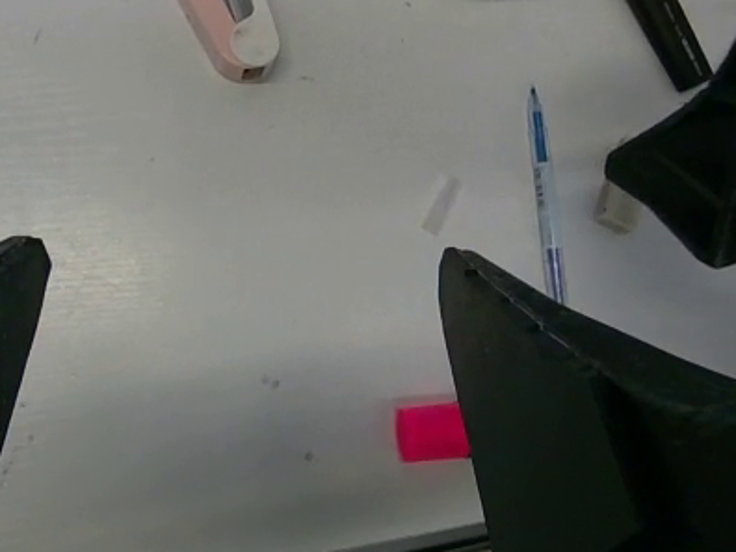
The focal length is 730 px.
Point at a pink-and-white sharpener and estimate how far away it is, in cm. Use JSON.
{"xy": [223, 4], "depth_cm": 37.2}
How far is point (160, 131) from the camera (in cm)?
37.7
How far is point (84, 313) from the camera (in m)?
0.352
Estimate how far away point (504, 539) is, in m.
0.109
